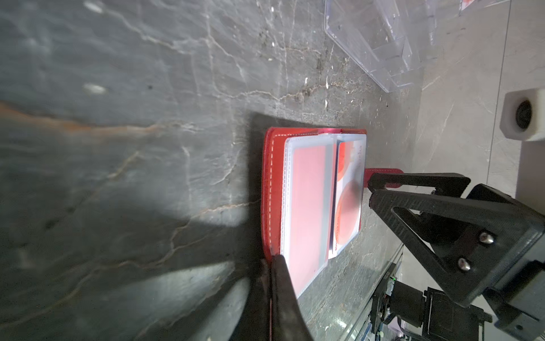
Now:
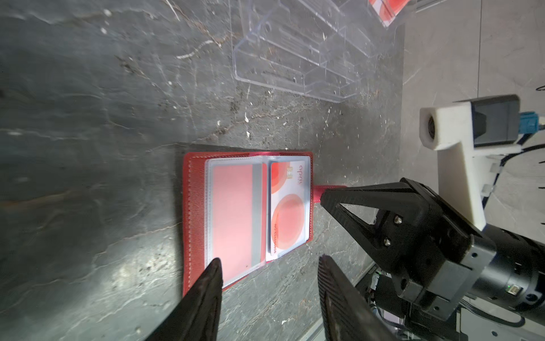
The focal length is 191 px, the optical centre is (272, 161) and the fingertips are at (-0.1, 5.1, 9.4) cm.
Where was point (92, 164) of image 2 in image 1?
[185, 92]
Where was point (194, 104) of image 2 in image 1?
[289, 48]
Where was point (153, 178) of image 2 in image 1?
[244, 132]
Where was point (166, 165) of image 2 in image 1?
[258, 119]
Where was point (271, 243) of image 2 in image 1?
[333, 239]
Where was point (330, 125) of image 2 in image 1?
[379, 115]
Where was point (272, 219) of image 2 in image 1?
[336, 212]
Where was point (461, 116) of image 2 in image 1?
out of view
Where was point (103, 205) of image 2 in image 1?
[190, 157]
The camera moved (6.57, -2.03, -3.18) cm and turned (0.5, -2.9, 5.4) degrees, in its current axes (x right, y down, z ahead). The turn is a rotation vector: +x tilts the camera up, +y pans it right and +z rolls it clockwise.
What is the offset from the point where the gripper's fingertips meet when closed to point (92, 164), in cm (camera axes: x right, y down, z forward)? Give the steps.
In image 1: (185, 92)
Lens distortion: small
Without the rotation = (185, 92) rotated by (-0.5, 2.9, -5.4) degrees = (191, 103)
Shift in x = 191 - 92 = 99 px
Pixels from centre = 191 - 272 = -81 px
Depth = (focal length * move right - pixels from centre * move ahead) / shift = (191 * 6.57 - (-81) * (-3.18)) / 99 = (1254.87 - 257.58) / 99 = 997.29 / 99 = 10.1 cm
Right of the camera = (x - centre x) * depth / focal length = (92 - 272) * 10.1 / 191 = -9.5 cm
Down from the camera = (y - centre y) * depth / focal length = (164 - 161) * 10.1 / 191 = 0.2 cm
Offset = (right, down, depth) - fingertips = (-9.5, 0.2, 10.1) - (-0.1, 5.1, 9.4) = (-9.4, -4.9, 0.7) cm
Between the fingers? no
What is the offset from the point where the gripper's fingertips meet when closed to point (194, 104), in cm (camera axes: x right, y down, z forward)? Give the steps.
In image 1: (289, 48)
Lens distortion: small
Without the rotation = (289, 48) rotated by (-0.5, 2.9, -5.4) degrees = (288, 48)
Shift in x = 288 - 194 = 94 px
Pixels from centre = 288 - 272 = 16 px
Depth = (focal length * move right - pixels from centre * move ahead) / shift = (191 * 6.57 - 16 * (-3.18)) / 94 = (1254.87 - (-50.88)) / 94 = 1305.75 / 94 = 13.9 cm
Right of the camera: about -5.6 cm
Down from the camera: about -3.8 cm
Offset = (right, down, depth) - fingertips = (-5.6, -3.8, 13.9) - (-0.1, 5.1, 9.4) = (-5.5, -8.9, 4.5) cm
Between the fingers? no
